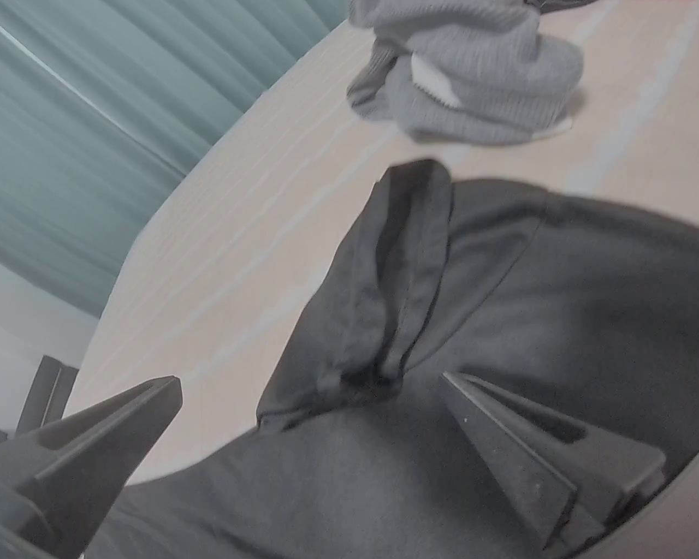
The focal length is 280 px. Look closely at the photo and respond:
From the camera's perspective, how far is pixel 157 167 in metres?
1.150

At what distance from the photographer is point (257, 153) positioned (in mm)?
445

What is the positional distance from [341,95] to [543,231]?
0.341m

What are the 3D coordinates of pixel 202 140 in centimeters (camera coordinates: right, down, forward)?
(-69.4, -66.0, 113.5)

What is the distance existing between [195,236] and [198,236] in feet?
0.061

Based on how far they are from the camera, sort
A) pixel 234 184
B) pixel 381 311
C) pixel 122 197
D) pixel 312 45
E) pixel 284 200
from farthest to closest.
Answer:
pixel 122 197, pixel 312 45, pixel 234 184, pixel 284 200, pixel 381 311

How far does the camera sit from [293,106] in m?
0.463

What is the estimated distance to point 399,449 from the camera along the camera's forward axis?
103mm

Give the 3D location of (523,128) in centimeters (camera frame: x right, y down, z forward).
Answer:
(9.6, -7.6, 12.8)

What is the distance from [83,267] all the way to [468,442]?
229.0cm

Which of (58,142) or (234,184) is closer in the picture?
(234,184)

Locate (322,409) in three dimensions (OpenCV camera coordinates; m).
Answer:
(-0.011, 0.062, 0.130)

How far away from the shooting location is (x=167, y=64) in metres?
0.843

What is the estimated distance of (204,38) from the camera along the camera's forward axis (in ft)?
2.700

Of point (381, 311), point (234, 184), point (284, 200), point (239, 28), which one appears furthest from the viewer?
point (239, 28)

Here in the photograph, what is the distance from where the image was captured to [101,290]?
5.295 ft

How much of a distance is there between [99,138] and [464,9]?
1622mm

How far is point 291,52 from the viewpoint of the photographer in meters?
0.980

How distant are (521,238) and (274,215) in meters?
0.228

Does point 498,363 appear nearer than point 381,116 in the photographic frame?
Yes

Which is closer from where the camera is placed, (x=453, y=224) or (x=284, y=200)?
(x=453, y=224)

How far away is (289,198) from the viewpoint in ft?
0.899

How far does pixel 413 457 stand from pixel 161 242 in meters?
0.710
